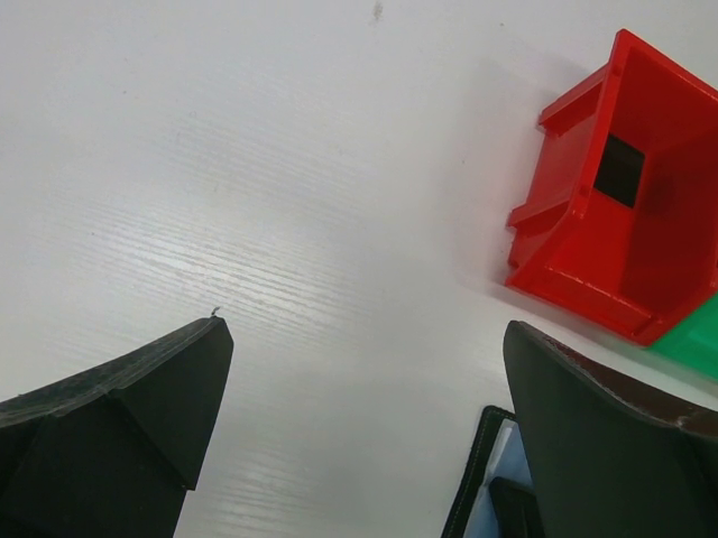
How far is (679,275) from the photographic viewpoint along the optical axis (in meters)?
0.321

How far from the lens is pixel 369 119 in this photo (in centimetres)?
33.9

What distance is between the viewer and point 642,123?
36.5cm

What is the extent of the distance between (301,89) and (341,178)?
0.066 metres

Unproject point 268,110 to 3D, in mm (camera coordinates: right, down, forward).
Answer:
(-58, -103, 320)

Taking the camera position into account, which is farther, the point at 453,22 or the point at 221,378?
the point at 453,22

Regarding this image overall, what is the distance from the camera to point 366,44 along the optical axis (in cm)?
34.7

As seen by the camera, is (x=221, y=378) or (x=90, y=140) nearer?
(x=221, y=378)

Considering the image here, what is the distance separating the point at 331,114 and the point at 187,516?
0.261 m

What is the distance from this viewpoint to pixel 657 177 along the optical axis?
0.381m

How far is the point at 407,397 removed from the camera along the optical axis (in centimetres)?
31.5

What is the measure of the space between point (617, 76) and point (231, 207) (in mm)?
256

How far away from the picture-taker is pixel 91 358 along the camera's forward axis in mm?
271

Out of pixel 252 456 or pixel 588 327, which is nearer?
pixel 252 456

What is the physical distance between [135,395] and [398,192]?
26.3cm

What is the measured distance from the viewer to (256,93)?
0.320 m

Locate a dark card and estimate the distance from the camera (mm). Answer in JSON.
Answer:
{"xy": [618, 170], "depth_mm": 385}

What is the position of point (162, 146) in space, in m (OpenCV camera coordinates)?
(-0.118, -0.074, 0.299)
